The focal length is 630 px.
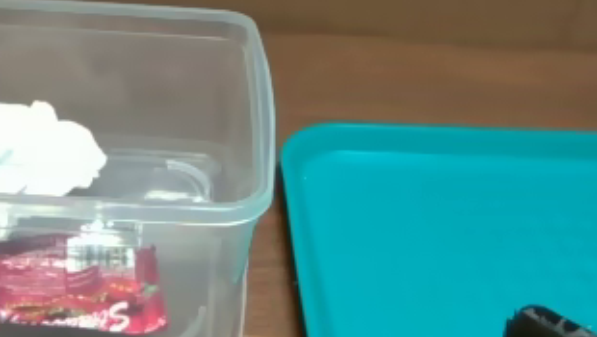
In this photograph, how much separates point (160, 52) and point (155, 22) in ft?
0.068

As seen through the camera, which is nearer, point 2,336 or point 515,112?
point 2,336

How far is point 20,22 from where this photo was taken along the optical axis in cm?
34.2

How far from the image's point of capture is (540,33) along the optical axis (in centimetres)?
63.7

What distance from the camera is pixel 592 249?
1.295ft

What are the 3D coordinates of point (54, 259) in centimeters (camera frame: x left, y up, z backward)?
(9.9, -3.7, -24.6)

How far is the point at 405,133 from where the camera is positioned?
44.7 cm

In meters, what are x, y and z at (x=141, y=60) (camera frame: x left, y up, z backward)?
(0.095, 0.065, -0.365)

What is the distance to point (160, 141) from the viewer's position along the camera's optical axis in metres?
0.411

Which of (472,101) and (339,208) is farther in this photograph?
(472,101)

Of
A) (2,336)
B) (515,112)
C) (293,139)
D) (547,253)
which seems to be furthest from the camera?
(515,112)

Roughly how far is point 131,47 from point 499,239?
24.4cm

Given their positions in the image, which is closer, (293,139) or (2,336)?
(2,336)

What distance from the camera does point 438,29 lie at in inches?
24.63

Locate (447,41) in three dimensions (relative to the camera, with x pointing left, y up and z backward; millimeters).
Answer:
(-144, 126, -633)

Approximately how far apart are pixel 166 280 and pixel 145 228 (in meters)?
0.047

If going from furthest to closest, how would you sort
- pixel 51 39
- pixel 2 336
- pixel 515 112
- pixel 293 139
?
pixel 515 112 → pixel 293 139 → pixel 51 39 → pixel 2 336

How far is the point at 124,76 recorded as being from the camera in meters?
0.372

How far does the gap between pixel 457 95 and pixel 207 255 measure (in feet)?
1.173

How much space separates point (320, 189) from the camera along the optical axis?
15.92 inches

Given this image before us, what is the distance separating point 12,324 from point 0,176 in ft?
0.254

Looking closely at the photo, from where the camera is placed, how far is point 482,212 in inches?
16.13
